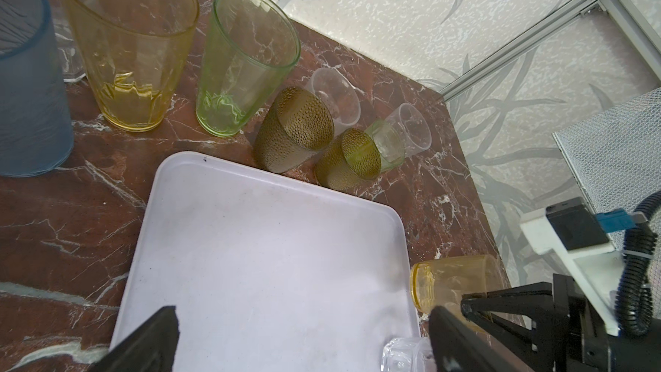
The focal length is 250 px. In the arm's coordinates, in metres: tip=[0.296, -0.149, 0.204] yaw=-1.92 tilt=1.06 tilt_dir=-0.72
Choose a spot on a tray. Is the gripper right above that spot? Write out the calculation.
Tray: at (275, 258)
Spot straight below the gripper: (197, 319)
Error right in the picture ≈ 0.079 m
Error up in the picture ≈ 0.061 m
Picture right, in the arm's axes = (cos(yaw), sin(yaw)) = (cos(-1.92), sin(-1.92)) = (-0.342, -0.940)
Picture up, in the arm's axes = (-sin(yaw), cos(yaw)) = (0.940, -0.342)
Move = error right × picture right + error up × picture up = 0.079 × (-0.342, -0.940) + 0.061 × (0.940, -0.342) = (0.030, -0.095) m
New position = tip + move = (0.296, -0.149) + (0.030, -0.095) = (0.326, -0.244) m
Distance to move = √(0.030² + (-0.095)²) = 0.100 m
Lined up (within 0.02 m)? 0.100 ≥ 0.02, so no
